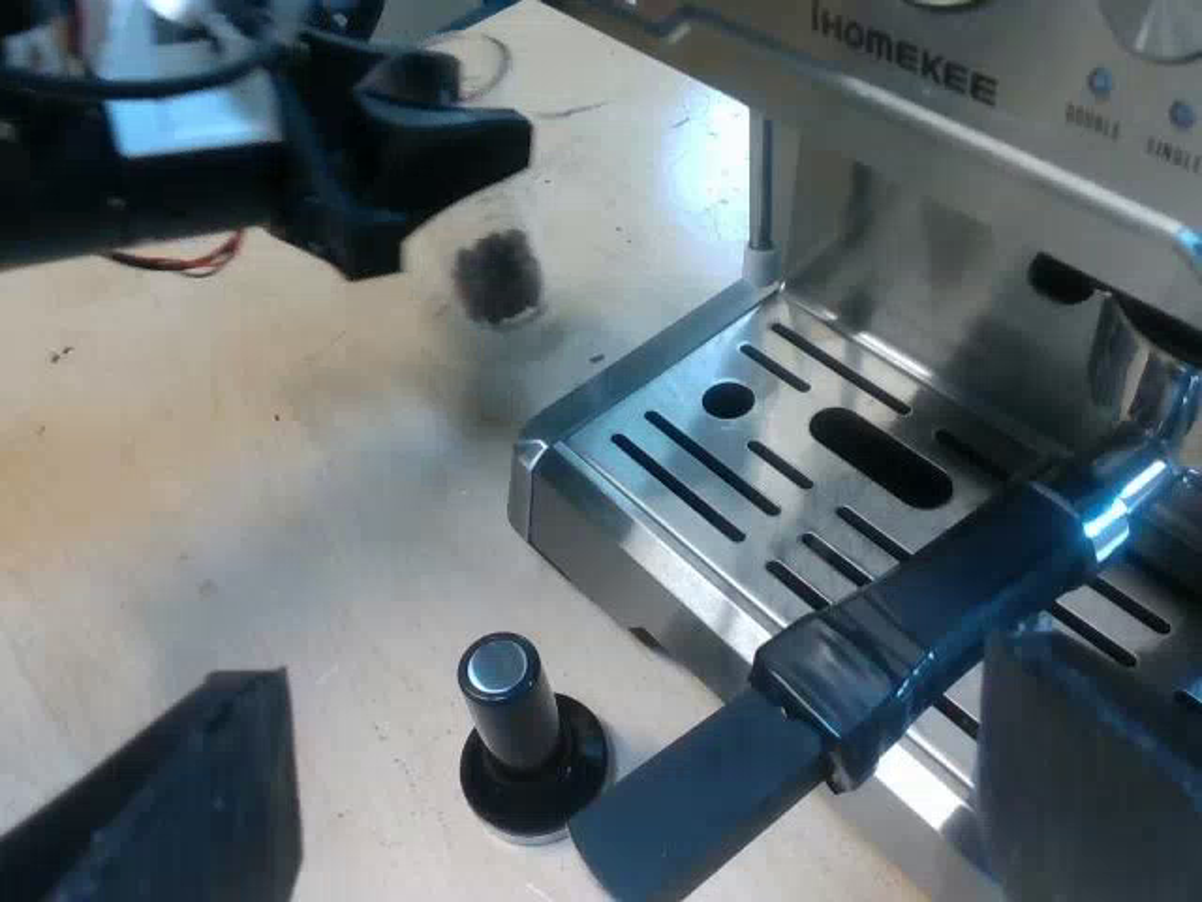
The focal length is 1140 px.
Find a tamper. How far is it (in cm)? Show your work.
Pixel: (511, 722)
Edges: (462, 789), (567, 695)
Span in the image = √((567 − 462)² + (789 − 695)²) = 141 px
True span ≈ 4.6 cm
Distance from the camera = focal length × true span / span in the image = 1140 × 4.6 / 141 = 37.2 cm
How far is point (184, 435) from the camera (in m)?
0.520
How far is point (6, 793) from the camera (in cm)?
41.0
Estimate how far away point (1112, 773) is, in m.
0.087
